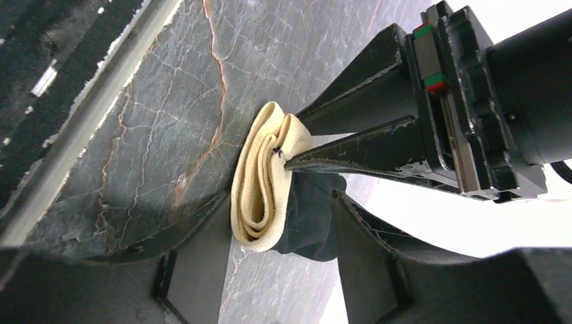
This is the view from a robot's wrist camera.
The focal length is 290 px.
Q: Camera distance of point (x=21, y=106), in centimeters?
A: ~6.5 centimeters
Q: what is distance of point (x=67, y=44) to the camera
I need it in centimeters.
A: ~6.9 centimeters
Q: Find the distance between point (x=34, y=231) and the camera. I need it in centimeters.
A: ~7.7 centimeters
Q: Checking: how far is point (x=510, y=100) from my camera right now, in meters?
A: ~0.110 meters
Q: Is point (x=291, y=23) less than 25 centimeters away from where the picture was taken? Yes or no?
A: Yes
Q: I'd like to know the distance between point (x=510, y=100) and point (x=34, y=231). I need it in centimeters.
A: ~16.1 centimeters
